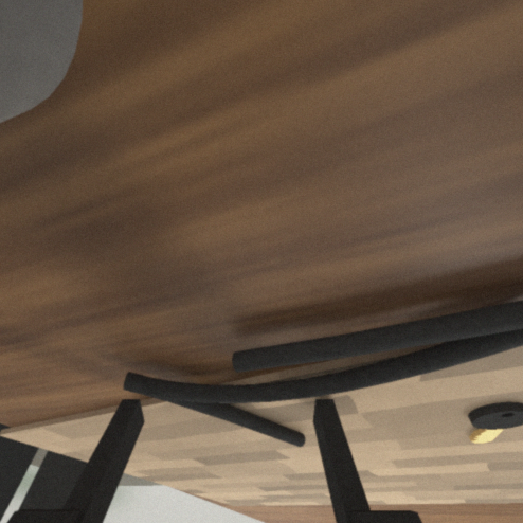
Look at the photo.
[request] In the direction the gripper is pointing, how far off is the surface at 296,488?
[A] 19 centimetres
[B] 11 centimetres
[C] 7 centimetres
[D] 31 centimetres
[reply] C
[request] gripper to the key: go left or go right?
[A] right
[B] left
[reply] A
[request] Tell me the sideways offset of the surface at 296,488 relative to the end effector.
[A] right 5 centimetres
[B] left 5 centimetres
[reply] A
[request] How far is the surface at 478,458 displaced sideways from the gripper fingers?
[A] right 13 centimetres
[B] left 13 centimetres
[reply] A
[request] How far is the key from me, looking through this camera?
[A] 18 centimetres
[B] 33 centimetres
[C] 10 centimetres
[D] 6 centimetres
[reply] C
